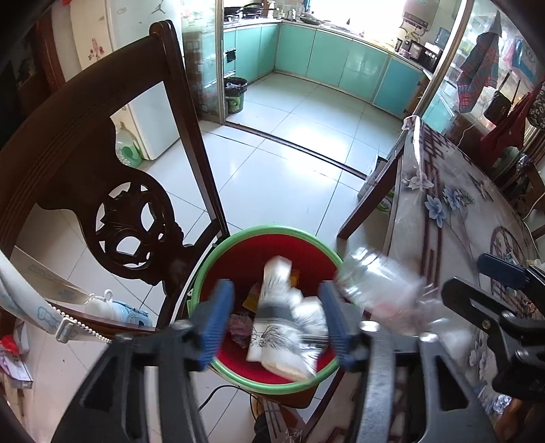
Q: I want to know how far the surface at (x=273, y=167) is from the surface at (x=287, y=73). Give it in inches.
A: Looks like 71.5 inches.
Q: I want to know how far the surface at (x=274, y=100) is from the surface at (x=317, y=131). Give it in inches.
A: Looks like 23.5 inches.
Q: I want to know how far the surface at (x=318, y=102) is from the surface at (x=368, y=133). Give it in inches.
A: Looks like 24.4 inches.
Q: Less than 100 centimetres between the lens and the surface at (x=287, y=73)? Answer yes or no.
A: no
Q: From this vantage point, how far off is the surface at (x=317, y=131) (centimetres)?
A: 157.0 centimetres or so.
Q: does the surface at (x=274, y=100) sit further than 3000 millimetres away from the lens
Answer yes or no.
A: no
